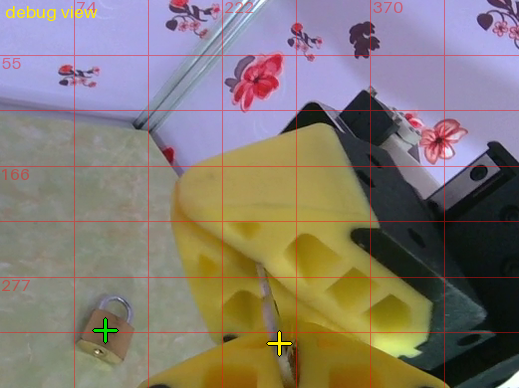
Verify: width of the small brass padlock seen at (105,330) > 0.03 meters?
yes
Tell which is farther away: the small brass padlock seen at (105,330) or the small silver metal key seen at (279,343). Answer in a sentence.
Between the small brass padlock seen at (105,330) and the small silver metal key seen at (279,343), the object deeper in the scene is the small brass padlock.
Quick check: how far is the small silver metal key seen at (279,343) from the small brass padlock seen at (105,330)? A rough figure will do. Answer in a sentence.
The real-world distance between the small silver metal key seen at (279,343) and the small brass padlock seen at (105,330) is approximately 0.37 meters.
